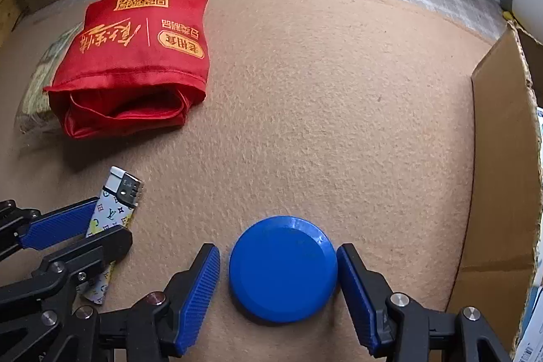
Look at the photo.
Query: Could you tell me the width of the round blue plastic lid?
Result: 2.0 inches
Query: Need depth of the tan felt-covered bench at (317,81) from the camera.
Result: 5.9 inches
Query: Let me know the depth of the round blue plastic lid.
Result: 4.4 inches
